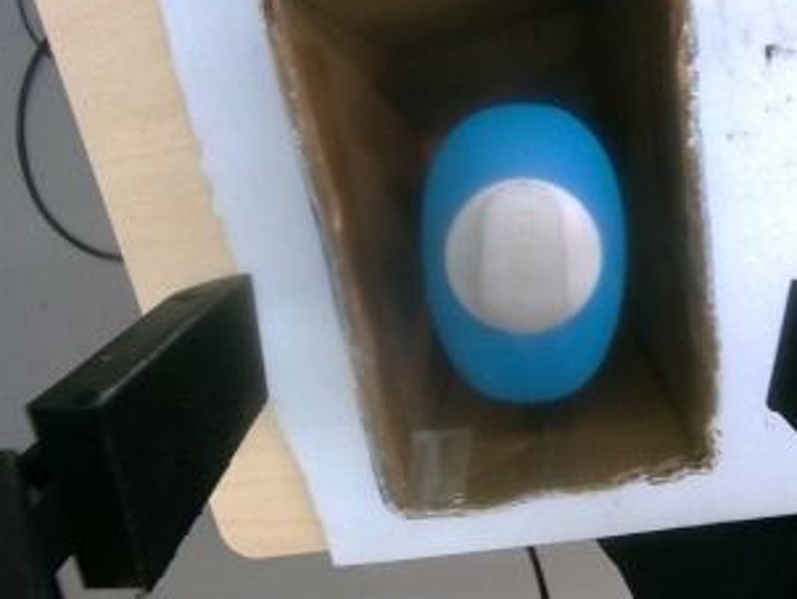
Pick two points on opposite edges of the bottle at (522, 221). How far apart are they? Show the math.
Actual span ≈ 8.1 cm
Edge pixels: (522, 104), (522, 402)
Span in the image = 402 - 104 = 298 px
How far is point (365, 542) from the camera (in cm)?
37.2
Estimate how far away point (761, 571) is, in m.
0.436
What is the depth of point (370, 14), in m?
0.187
